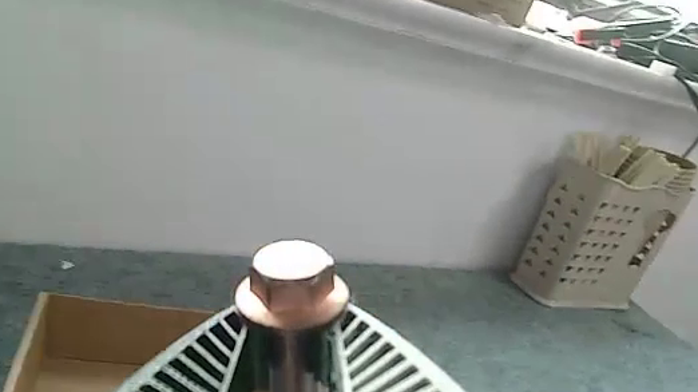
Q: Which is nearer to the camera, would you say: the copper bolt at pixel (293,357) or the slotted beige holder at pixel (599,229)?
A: the copper bolt
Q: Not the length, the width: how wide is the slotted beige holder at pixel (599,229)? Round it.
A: about 0.13 metres
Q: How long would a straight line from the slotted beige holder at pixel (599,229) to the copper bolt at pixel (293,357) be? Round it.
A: about 0.58 metres
